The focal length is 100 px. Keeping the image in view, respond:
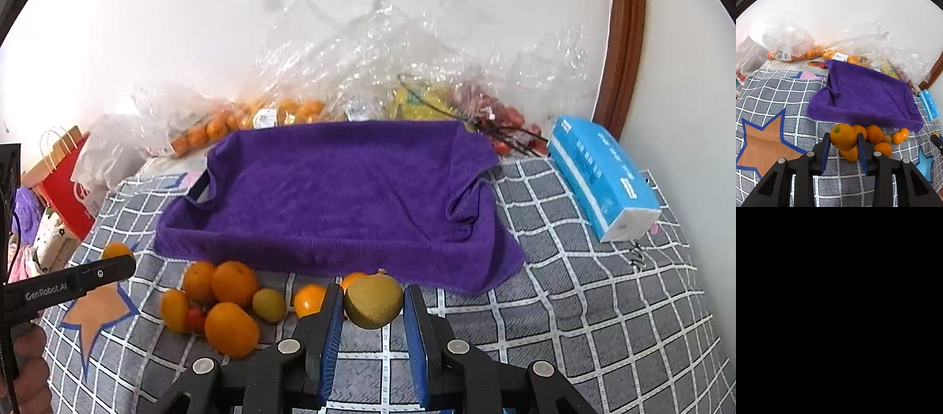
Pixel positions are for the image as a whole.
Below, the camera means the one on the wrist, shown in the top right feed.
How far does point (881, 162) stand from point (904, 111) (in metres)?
0.305

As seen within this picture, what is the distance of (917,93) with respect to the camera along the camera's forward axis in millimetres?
406

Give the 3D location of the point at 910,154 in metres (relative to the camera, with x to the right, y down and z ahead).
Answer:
(0.203, 0.142, 0.194)

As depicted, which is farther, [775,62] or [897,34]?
[897,34]

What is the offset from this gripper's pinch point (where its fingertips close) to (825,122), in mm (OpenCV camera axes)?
(-34, -4, 80)

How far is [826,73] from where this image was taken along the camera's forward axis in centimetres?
31.3

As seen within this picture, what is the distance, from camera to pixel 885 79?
0.353 metres

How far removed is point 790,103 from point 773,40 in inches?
7.19

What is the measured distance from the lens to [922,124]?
23.8cm

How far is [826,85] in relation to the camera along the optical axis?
0.231 metres

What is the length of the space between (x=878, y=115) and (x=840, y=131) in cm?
13.6

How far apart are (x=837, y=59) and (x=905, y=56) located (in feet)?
0.932

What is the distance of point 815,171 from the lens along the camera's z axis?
5.9cm

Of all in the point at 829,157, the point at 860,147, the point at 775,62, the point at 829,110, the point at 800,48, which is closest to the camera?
the point at 860,147

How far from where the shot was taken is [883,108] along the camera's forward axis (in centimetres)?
27.2

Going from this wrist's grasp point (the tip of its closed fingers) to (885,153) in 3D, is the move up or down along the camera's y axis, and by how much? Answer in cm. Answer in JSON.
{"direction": "down", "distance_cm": 5.0}

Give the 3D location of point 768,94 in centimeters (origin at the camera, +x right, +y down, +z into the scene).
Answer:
(-18.9, -2.8, 20.8)

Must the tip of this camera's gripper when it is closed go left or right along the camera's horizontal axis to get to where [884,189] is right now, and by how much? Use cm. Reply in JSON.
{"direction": "right", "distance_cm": 2.0}

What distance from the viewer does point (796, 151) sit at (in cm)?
15.2

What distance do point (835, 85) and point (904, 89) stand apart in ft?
0.985

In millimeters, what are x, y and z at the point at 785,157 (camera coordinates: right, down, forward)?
(-101, 96, 139)

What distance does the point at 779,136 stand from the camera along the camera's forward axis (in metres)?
0.158

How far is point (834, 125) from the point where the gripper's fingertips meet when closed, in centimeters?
8.1

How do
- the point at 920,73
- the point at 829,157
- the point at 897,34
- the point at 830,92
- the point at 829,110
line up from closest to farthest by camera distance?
the point at 829,157
the point at 829,110
the point at 830,92
the point at 897,34
the point at 920,73

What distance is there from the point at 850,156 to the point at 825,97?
127mm

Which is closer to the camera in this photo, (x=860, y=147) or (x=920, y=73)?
(x=860, y=147)
